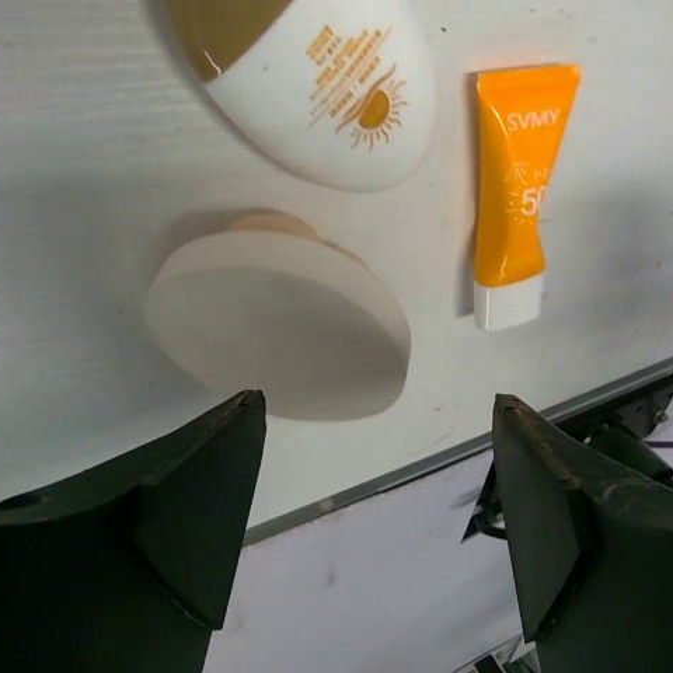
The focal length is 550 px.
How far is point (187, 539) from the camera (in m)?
0.096
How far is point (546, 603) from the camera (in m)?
0.095
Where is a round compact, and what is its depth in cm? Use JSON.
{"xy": [258, 304], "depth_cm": 16.5}
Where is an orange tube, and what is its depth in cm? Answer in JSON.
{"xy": [523, 104], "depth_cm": 20.4}
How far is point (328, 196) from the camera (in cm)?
20.2
